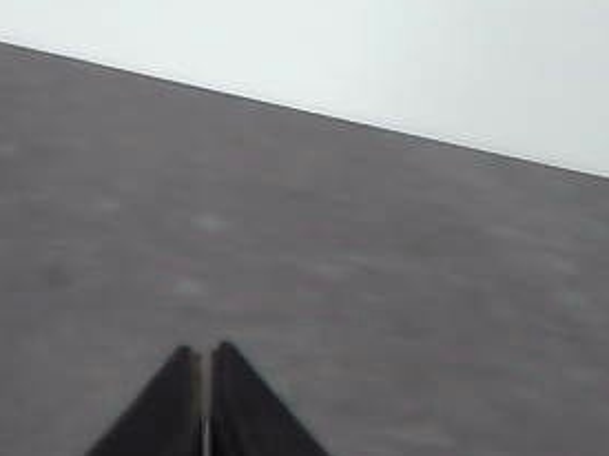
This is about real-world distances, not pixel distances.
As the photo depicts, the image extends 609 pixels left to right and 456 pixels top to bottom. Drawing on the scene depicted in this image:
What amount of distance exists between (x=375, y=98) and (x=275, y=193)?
0.570ft

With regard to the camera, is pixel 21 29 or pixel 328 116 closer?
pixel 21 29

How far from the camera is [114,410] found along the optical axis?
0.466 meters

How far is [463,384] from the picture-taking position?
583mm

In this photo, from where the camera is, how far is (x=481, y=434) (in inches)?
21.66

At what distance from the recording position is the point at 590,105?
856 mm

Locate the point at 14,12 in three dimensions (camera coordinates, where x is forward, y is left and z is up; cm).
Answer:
(71.5, 21.3, 15.9)

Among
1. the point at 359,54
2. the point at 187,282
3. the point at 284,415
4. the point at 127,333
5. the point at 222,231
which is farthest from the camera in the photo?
the point at 359,54

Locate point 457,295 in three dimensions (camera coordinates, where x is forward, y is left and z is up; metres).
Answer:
(0.659, -0.096, -0.042)

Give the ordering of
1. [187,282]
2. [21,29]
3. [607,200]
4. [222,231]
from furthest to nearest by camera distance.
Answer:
[607,200]
[21,29]
[222,231]
[187,282]

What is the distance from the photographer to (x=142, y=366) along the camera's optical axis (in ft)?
1.631

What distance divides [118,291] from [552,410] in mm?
251

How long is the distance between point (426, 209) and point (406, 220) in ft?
0.098

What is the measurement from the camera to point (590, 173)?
2.971ft

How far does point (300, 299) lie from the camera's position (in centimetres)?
59.3

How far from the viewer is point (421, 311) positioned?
63.0 centimetres

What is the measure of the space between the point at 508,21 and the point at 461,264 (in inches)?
8.68

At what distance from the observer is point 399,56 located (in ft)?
2.625

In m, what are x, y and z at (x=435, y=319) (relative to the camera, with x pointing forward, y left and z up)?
(0.625, -0.078, -0.055)

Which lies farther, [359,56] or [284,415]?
[359,56]

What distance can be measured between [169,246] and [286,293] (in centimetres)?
7.4

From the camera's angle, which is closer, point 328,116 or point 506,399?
point 506,399

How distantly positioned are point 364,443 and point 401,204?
0.264 meters
